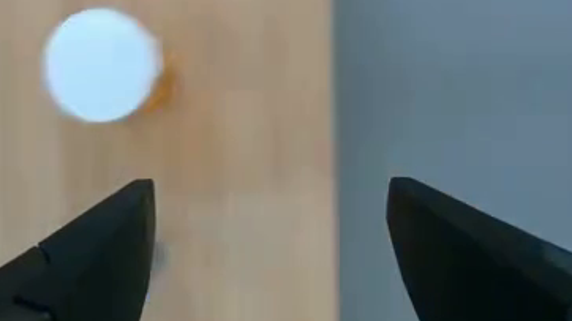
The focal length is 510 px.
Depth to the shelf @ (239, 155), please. ~0.266 meters
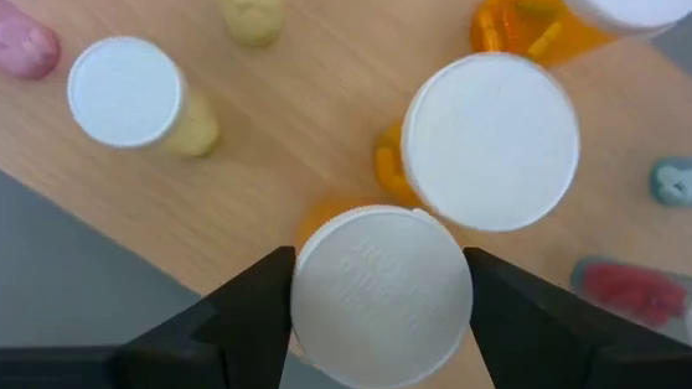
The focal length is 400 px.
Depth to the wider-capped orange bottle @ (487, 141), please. ~0.082 meters
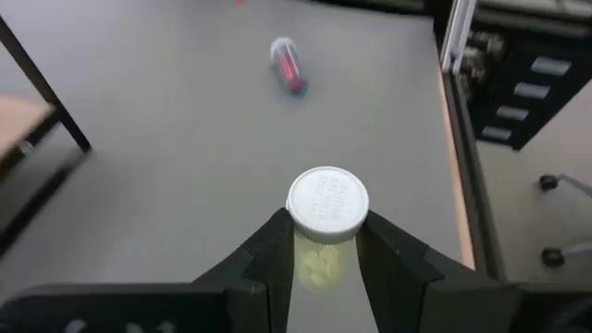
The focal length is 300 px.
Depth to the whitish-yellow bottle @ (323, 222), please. ~0.087 meters
